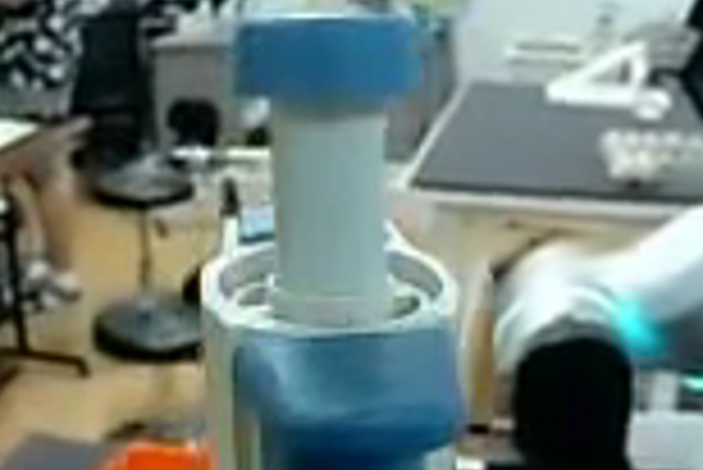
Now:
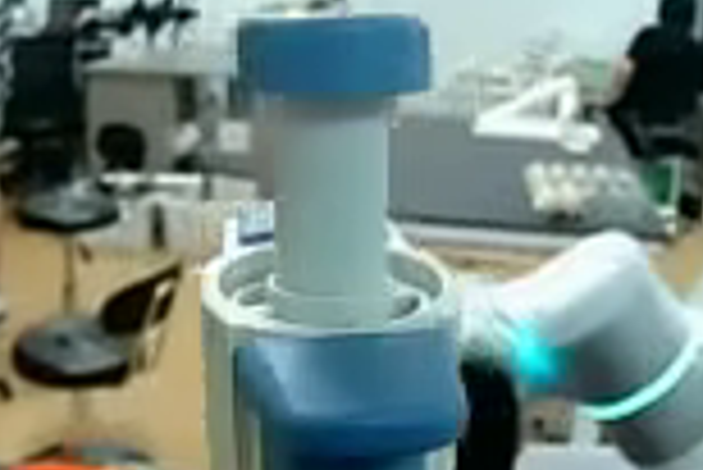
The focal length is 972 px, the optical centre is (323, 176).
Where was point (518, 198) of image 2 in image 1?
[594, 167]
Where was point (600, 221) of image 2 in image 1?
[681, 189]
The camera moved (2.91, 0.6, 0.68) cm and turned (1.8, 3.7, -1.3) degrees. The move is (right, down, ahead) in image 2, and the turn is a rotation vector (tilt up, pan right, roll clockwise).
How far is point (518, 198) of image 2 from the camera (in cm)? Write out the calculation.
Same point in image 1: (594, 167)
Lens distortion: too large to triangulate
Depth: about 209.3 cm
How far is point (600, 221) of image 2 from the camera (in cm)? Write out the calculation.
Same point in image 1: (681, 189)
Lens distortion: too large to triangulate
Depth: about 189.9 cm
